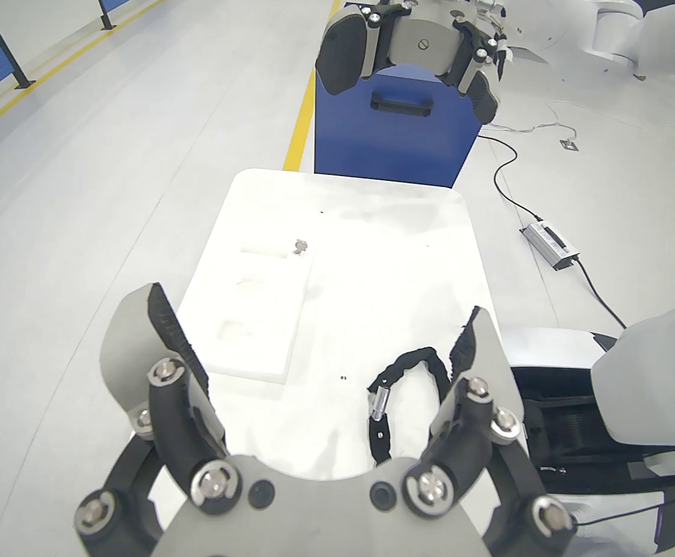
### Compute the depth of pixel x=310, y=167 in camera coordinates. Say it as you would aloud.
one hundred seventy-eight centimetres

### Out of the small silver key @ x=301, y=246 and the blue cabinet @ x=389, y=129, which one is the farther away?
the blue cabinet

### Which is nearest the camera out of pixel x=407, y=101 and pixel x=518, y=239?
pixel x=407, y=101

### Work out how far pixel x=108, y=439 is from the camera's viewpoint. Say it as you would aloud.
eighty-five centimetres

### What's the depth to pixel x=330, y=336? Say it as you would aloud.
fifty centimetres

